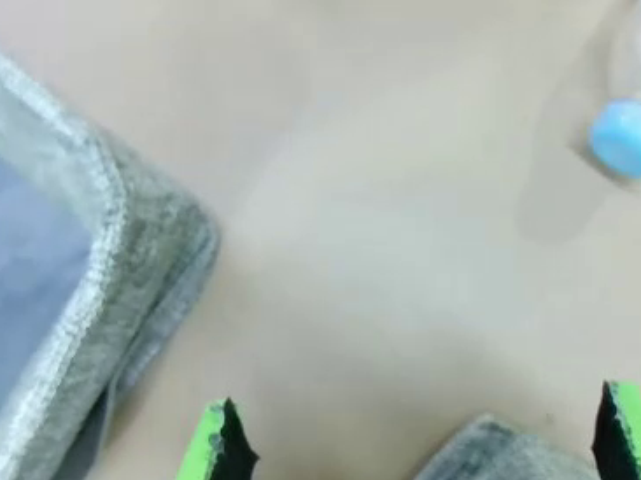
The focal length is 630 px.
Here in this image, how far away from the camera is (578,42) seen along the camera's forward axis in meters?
0.26

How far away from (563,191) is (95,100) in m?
0.20

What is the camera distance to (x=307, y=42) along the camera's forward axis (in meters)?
0.26

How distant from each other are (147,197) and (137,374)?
0.10 m

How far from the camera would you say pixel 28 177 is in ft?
0.82

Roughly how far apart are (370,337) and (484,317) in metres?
0.05

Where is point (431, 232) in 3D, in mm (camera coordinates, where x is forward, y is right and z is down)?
(254, 44, -3)

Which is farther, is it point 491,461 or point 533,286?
point 533,286

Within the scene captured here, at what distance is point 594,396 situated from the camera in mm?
245

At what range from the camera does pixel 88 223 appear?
0.24 m

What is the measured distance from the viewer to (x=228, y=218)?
255mm

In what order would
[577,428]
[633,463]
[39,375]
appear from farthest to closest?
[577,428]
[39,375]
[633,463]

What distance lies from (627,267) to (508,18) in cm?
12.2

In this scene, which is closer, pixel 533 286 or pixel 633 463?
pixel 633 463

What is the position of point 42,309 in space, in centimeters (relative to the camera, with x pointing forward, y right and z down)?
(24.5, -11.5, 2.7)

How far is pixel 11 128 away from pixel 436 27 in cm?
18.3

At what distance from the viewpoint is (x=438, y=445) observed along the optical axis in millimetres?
244

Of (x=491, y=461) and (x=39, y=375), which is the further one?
(x=491, y=461)

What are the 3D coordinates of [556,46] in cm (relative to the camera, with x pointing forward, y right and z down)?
(26.2, 10.3, -8.7)

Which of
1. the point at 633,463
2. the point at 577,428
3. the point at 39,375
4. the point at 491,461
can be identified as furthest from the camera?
the point at 577,428

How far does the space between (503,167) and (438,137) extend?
0.03 meters

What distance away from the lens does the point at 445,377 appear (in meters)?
0.25

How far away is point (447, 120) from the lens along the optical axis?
25.9cm
